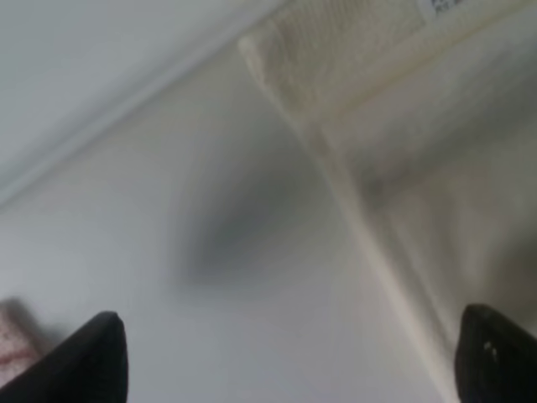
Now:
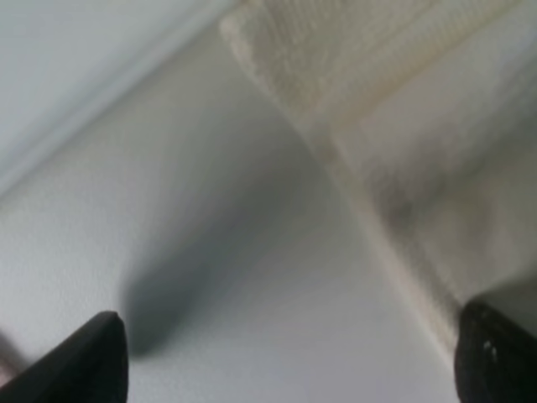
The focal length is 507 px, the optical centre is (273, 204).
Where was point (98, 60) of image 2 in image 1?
[135, 63]
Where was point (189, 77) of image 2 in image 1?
[209, 82]
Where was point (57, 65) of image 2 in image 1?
[100, 66]
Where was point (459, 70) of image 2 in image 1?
[427, 88]
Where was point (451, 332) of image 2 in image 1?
[416, 306]
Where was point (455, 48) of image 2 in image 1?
[425, 70]
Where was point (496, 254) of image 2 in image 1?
[453, 240]
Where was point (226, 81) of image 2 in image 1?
[240, 86]
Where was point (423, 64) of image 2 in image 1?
[399, 81]
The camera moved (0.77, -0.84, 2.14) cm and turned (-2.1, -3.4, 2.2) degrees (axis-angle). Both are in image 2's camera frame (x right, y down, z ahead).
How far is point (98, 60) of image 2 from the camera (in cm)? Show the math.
In image 1: (135, 63)
Lens distortion: small
Without the rotation = (135, 63) rotated by (2.1, 3.4, -2.2) degrees = (160, 50)
Shift in x = 160 - 98 = 62 px
Pixels from centre = 160 - 273 = -113 px
Depth = (focal length × move right - pixels from centre × move ahead) / shift = (507 × 0.77 - (-113) × 2.14) / 62 = (390.39 - (-241.82)) / 62 = 632.21 / 62 = 10.2 cm
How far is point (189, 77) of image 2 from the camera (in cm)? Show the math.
In image 1: (209, 82)
Lens distortion: small
Without the rotation = (209, 82) rotated by (2.1, 3.4, -2.2) degrees = (234, 65)
Shift in x = 234 - 189 = 45 px
Pixels from centre = 234 - 273 = -39 px
Depth = (focal length × move right - pixels from centre × move ahead) / shift = (507 × 0.77 - (-39) × 2.14) / 45 = (390.39 - (-83.46)) / 45 = 473.85 / 45 = 10.5 cm
